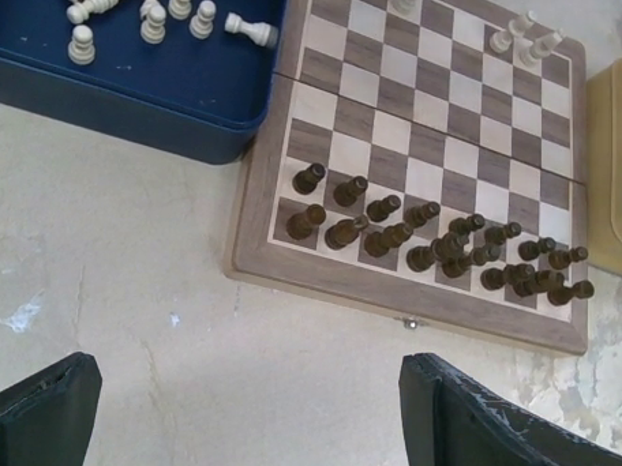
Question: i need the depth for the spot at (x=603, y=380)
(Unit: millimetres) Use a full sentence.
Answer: The spot at (x=603, y=380) sits 488 mm from the camera.

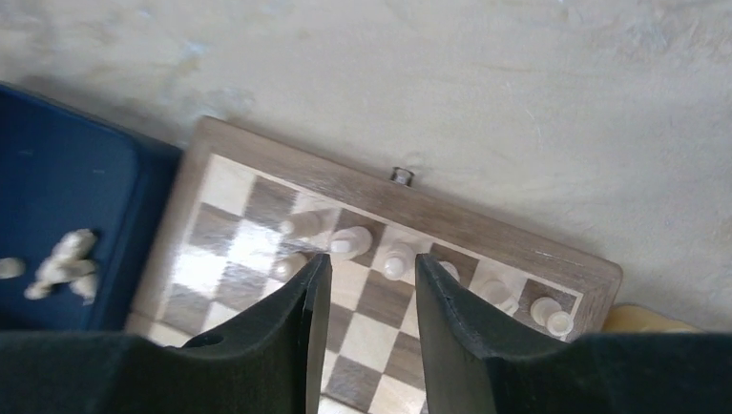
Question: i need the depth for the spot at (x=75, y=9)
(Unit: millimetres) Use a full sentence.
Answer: The spot at (x=75, y=9) sits 327 mm from the camera.

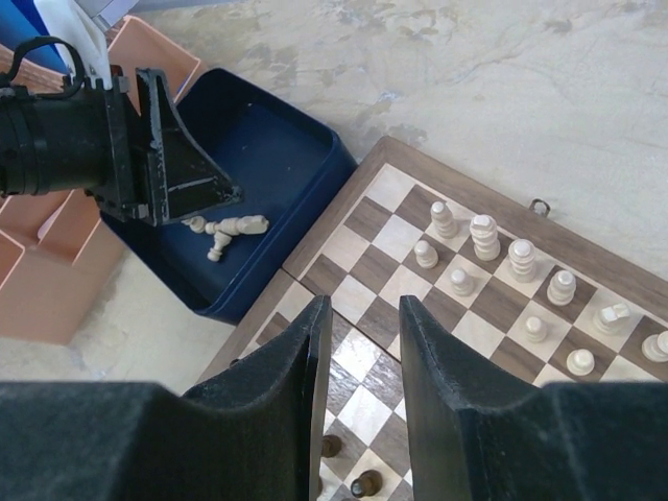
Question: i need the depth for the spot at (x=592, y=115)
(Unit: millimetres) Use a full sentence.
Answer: The spot at (x=592, y=115) sits 346 mm from the camera.

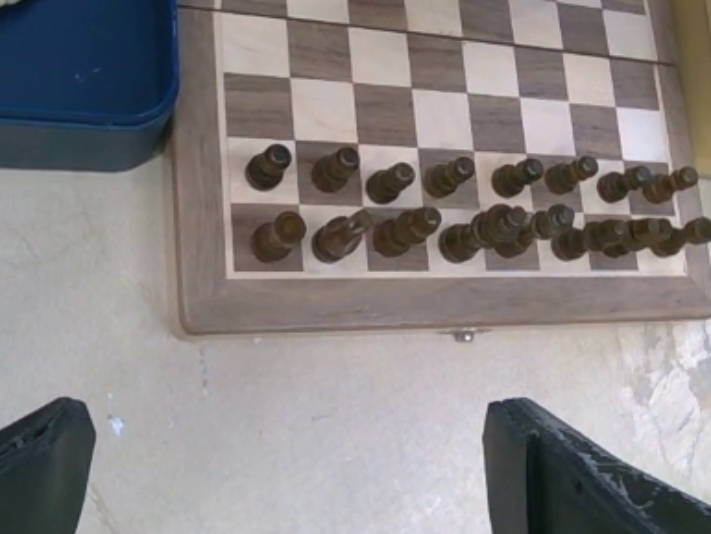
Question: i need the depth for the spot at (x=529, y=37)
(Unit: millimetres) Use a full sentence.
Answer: The spot at (x=529, y=37) sits 419 mm from the camera.

